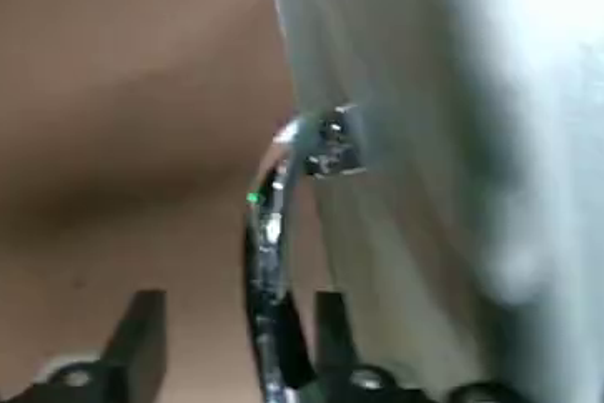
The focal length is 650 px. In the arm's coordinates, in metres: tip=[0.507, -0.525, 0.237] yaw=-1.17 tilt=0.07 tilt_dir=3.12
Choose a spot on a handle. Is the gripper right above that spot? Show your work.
Handle: at (270, 265)
Spot straight below the gripper: (241, 325)
Error right in the picture ≈ 0.007 m
Error up in the picture ≈ 0.017 m
Picture right, in the arm's axes = (cos(yaw), sin(yaw)) = (cos(-1.17), sin(-1.17)) = (0.390, -0.921)
Picture up, in the arm's axes = (-sin(yaw), cos(yaw)) = (0.921, 0.390)
Move = error right × picture right + error up × picture up = 0.007 × (0.390, -0.921) + 0.017 × (0.921, 0.390) = (0.018, 0.000) m
Goal = tip + move = (0.507, -0.525) + (0.018, 0.000) = (0.525, -0.525) m
Length of the move = √(0.018² + 0.000²) = 0.018 m
Lined up (within 0.02 m)? 0.018 < 0.02, so yes
